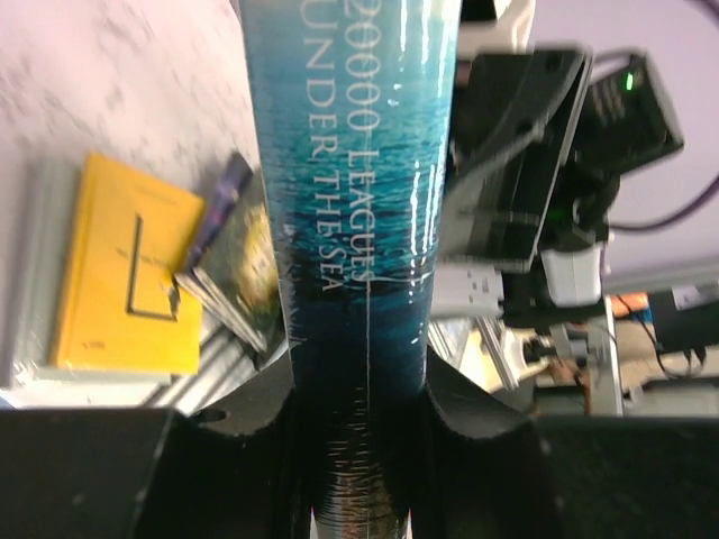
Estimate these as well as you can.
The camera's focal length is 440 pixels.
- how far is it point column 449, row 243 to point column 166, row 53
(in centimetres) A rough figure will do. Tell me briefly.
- As the crow flies, point column 449, row 243 to point column 166, row 53 is 58 centimetres.
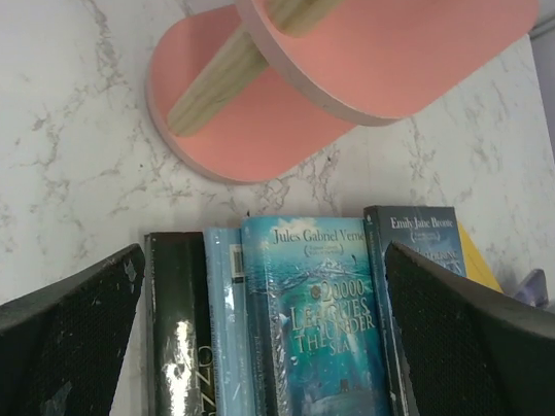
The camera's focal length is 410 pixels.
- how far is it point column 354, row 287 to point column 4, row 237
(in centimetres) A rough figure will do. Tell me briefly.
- As the crow flies, point column 354, row 287 to point column 4, row 237 is 30 centimetres.
